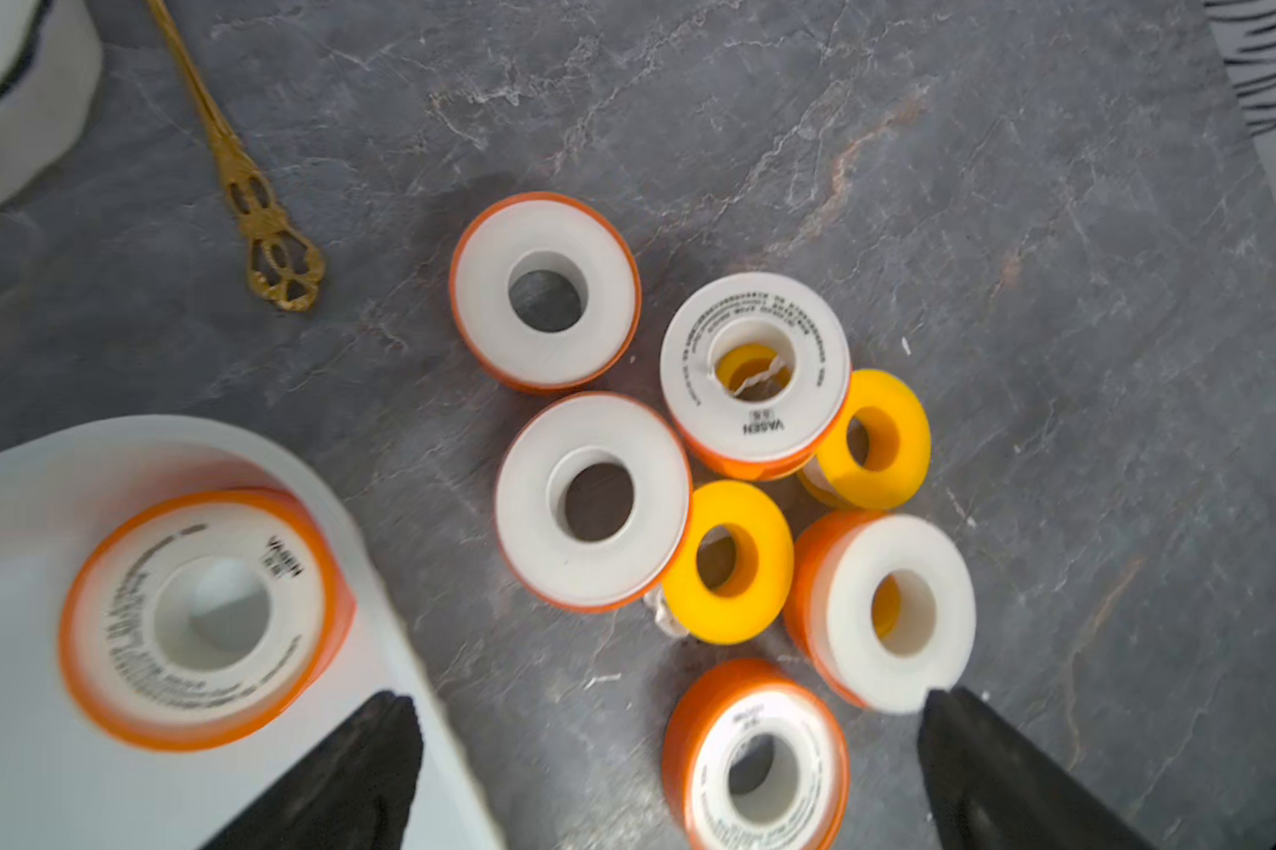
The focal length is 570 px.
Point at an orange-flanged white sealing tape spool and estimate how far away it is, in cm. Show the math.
Location: (765, 822)
Opposite edges: (677, 819), (839, 729)
Apparent size = sqrt((839 - 677)^2 + (819 - 729)^2) = 185 px
True size ≈ 7.2 cm
Depth = focal length * true size / apparent size = 570 * 7.2 / 185 = 22.2 cm
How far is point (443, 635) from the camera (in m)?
0.21
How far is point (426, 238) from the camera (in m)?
0.23
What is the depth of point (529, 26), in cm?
25.5
